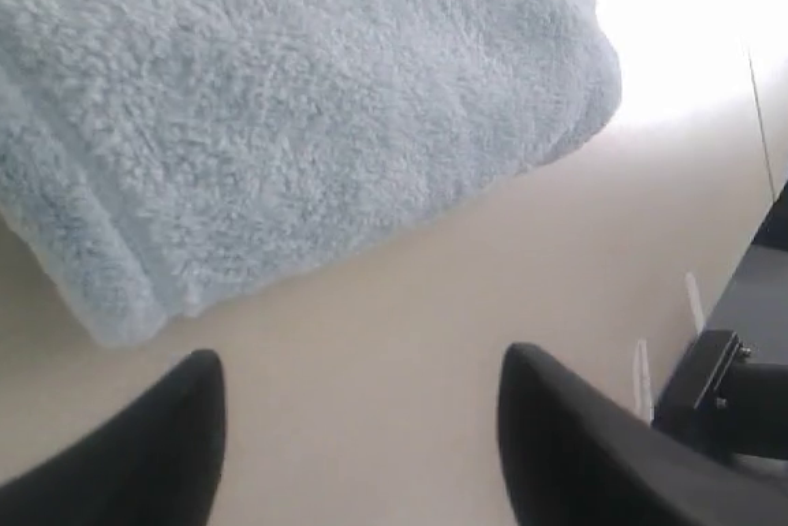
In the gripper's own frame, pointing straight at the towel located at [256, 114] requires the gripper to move up.
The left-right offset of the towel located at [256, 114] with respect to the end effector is 1.1 inches to the left.
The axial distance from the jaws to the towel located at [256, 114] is 2.6 inches.
